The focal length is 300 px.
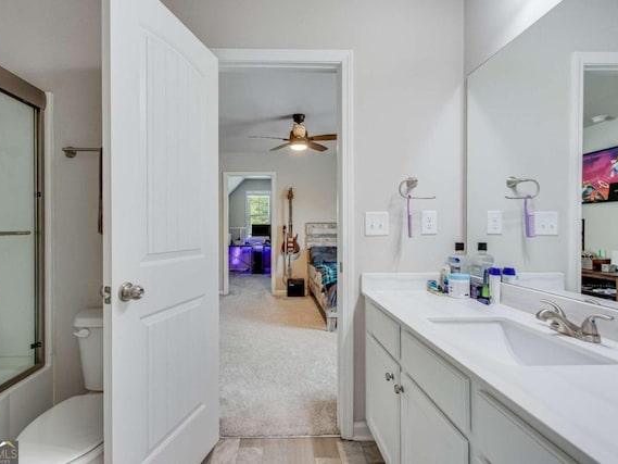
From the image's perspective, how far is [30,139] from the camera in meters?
1.52

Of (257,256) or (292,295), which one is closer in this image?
(292,295)

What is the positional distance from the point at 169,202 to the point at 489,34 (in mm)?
1808

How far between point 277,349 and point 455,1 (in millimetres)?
2979

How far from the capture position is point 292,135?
3514 millimetres

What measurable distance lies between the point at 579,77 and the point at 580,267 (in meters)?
0.69

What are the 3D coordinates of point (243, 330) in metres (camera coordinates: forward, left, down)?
(3.45, 0.77, 1.15)

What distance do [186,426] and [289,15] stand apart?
2176 millimetres

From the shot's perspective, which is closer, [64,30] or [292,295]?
[64,30]

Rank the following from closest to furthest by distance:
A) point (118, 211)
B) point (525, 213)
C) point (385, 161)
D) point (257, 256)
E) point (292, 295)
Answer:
point (118, 211)
point (525, 213)
point (385, 161)
point (292, 295)
point (257, 256)

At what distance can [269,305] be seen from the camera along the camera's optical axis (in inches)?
183

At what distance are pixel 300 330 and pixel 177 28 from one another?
305 centimetres

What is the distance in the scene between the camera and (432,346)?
96cm

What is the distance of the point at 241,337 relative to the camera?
10.6ft

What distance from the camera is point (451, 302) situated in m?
1.48

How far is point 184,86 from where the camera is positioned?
135 cm

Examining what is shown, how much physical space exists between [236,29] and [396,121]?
1040 mm

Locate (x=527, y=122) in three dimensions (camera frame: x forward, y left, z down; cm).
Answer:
(141, -99, -50)

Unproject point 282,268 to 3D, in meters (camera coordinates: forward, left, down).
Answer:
(5.58, 0.50, 0.69)

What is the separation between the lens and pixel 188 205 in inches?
53.9

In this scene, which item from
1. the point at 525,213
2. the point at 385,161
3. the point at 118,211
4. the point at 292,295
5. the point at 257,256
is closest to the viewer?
the point at 118,211

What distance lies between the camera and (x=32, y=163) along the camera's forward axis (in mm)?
1523

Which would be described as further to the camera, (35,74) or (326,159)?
(326,159)
